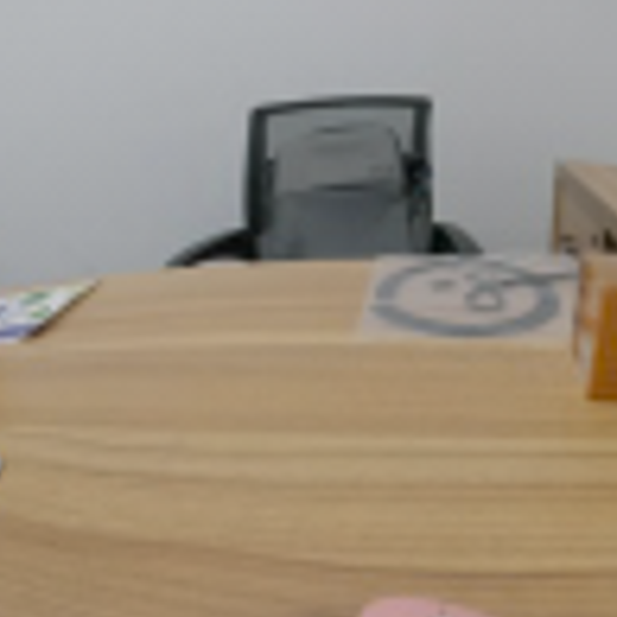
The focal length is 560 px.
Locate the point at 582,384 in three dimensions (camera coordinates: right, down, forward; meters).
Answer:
(0.172, 0.044, 0.321)

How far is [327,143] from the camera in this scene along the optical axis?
1.157m

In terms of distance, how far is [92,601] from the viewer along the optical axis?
0.697 feet

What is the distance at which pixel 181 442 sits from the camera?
0.317 meters

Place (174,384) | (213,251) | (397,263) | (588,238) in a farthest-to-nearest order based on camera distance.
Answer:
(213,251) > (588,238) > (397,263) > (174,384)

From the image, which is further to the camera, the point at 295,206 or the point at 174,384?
the point at 295,206

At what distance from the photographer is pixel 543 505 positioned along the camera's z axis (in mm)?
232

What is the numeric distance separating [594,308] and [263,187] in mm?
1049

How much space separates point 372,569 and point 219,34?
1697mm

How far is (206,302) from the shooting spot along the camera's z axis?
51.7cm

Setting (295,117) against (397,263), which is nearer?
(397,263)

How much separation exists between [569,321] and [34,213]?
200.9cm

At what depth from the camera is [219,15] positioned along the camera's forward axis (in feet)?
5.057

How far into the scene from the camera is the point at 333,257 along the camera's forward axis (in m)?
1.088

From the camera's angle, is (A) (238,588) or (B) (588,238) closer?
(A) (238,588)

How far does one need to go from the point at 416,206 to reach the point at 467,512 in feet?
3.015

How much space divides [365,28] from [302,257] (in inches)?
32.65

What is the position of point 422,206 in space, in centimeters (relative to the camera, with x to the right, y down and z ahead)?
(22.5, -21.3, 111.4)

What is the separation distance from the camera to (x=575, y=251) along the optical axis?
38.87 inches

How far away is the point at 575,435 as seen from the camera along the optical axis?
276 mm

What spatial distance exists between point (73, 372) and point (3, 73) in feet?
6.336

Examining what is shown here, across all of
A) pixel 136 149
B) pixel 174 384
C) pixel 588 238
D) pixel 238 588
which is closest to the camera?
pixel 238 588

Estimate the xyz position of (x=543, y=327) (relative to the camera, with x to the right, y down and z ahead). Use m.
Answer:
(0.178, 0.010, 0.399)
